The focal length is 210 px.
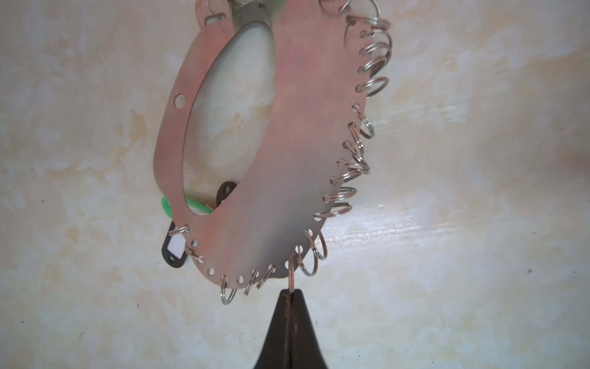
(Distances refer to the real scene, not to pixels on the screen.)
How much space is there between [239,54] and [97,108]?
0.12m

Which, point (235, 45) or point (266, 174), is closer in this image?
point (266, 174)

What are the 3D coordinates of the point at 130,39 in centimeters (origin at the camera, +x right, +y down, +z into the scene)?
(-11.1, -9.2, 14.4)

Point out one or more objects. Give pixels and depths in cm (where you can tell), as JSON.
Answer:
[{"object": "keyring", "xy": [339, 164]}, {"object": "black tag", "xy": [174, 251], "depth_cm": 16.8}, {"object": "bright green tag", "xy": [167, 208]}]

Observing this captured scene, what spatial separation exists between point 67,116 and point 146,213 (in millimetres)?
92

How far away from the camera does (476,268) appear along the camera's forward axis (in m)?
0.15

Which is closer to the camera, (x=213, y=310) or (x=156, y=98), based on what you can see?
(x=156, y=98)

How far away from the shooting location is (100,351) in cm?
20.4

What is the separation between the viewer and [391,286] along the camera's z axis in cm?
15.6

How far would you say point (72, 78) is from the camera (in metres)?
0.15

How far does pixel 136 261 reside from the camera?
0.18 meters

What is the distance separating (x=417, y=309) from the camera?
157mm

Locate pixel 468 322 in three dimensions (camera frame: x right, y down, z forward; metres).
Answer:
(0.134, 0.099, 0.155)

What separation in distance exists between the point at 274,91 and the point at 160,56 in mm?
83

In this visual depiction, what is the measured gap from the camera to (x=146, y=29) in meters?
0.14

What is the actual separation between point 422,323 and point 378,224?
0.275 ft

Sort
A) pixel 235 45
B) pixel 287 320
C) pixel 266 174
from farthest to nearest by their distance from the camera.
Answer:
pixel 235 45
pixel 266 174
pixel 287 320

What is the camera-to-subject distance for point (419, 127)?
0.13 metres
